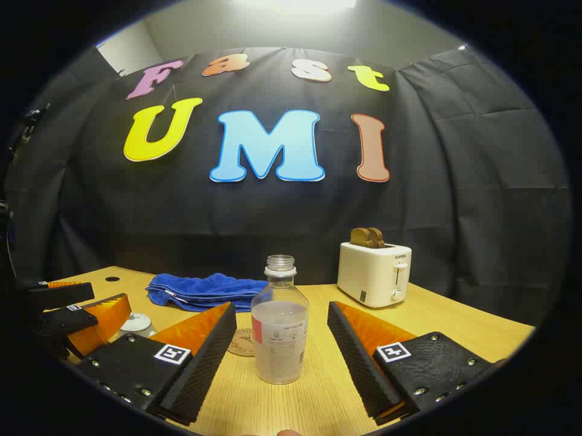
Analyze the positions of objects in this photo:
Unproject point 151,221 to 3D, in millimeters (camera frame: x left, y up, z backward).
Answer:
(476, -9, -539)

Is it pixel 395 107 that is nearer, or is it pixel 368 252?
pixel 368 252

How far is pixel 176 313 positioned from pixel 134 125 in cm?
81.5

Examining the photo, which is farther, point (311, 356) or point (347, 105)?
point (347, 105)

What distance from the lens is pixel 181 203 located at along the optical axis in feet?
1.804

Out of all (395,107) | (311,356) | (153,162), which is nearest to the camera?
(311,356)

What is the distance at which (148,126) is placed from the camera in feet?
1.727

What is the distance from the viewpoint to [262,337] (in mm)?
148

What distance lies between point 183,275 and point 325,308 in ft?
1.510

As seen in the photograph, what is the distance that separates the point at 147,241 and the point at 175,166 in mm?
309

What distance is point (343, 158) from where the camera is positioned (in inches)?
23.38

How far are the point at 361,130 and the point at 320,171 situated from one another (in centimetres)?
25.9

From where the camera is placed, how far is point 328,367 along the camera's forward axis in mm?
187

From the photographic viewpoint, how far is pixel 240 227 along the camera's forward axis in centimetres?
56.0

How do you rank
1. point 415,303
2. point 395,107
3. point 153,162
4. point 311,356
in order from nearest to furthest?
point 311,356, point 415,303, point 153,162, point 395,107

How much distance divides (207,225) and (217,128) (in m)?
0.382

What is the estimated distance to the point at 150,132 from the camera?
1.748 feet

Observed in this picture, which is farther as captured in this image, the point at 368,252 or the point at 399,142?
the point at 399,142

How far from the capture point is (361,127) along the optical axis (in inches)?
24.01

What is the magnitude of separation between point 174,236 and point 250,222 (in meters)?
0.262

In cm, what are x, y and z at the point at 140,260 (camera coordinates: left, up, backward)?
(52.5, -16.6, -51.3)

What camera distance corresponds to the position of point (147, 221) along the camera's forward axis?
532mm

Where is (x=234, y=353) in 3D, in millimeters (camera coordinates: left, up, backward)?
(82, -231, -215)
